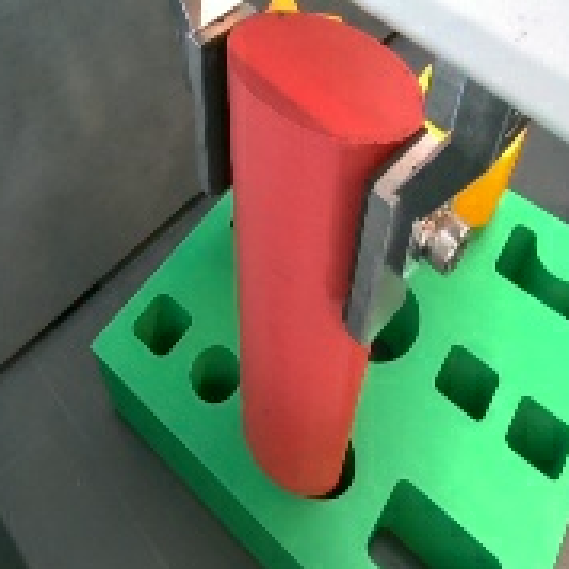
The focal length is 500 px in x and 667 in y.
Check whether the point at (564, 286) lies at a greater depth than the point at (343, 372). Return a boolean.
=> true
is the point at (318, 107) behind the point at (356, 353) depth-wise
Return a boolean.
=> false
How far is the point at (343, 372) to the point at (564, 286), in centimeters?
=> roughly 19.0 centimetres
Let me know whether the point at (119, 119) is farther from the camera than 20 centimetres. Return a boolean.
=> true
